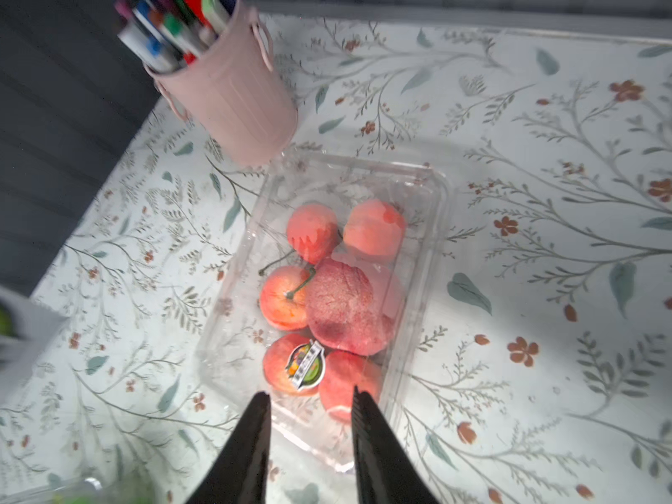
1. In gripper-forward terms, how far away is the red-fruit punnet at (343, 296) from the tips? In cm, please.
Approx. 7.9cm
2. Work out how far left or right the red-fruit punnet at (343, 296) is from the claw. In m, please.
0.016m to the right
